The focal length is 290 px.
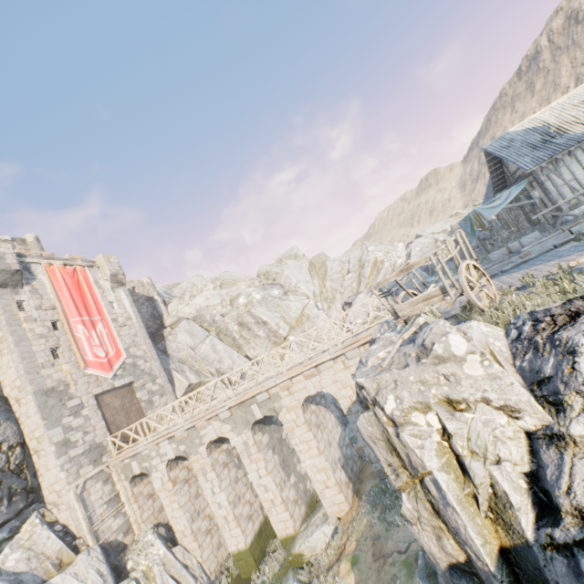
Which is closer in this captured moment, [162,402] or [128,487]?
[128,487]

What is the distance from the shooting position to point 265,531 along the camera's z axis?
1625cm

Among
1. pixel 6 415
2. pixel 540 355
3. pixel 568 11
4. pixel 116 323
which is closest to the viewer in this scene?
pixel 540 355

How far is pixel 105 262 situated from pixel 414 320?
2552 cm

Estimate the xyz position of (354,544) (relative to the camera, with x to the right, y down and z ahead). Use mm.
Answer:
(2396, 9673, 11195)

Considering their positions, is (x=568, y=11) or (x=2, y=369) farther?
(x=568, y=11)

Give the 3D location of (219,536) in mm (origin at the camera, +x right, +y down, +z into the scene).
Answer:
(-4251, 14302, 17109)

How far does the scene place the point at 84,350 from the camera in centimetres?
1930

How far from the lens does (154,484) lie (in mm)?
16500

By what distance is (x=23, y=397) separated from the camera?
52.7 feet

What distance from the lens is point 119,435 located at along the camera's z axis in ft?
55.8

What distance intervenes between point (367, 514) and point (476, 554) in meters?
9.99

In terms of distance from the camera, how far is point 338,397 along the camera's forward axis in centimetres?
1319

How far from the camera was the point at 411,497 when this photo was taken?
440 centimetres

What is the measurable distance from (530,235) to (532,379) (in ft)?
41.6

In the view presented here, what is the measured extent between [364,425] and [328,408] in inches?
499

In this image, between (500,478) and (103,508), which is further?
(103,508)

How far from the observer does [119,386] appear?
20547 mm

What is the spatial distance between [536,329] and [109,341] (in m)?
24.1

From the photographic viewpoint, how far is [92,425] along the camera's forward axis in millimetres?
17609

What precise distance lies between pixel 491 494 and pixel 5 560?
19928 millimetres

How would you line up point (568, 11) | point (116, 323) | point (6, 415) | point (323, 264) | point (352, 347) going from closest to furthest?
point (352, 347), point (6, 415), point (116, 323), point (323, 264), point (568, 11)

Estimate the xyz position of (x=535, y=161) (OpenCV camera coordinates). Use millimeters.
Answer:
(13318, -7171, 15992)
